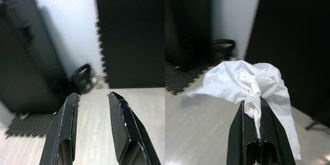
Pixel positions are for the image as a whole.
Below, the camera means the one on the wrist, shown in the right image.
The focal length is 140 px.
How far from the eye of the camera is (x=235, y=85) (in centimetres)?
11.3

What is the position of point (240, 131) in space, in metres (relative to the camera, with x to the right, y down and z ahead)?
(-0.004, 0.025, 0.071)

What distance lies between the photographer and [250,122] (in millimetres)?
76

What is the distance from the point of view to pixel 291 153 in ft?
0.216

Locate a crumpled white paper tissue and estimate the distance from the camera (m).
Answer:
(251, 80), 0.114 m

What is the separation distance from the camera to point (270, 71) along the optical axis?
0.133 meters

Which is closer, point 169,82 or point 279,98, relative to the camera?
point 279,98

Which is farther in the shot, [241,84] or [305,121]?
[305,121]

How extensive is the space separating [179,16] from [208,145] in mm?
756

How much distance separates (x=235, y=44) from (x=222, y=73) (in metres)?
1.006

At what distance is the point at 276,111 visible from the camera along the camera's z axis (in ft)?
0.405

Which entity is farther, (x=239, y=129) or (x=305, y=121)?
(x=305, y=121)

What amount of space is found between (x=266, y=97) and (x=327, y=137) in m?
1.019

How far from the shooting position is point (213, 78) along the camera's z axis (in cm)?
12.5

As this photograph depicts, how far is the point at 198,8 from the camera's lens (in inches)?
33.83

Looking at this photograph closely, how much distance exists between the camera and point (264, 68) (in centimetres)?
13.7

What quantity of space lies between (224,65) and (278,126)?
7.7cm

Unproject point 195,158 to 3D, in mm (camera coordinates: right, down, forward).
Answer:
(-274, 400, 722)
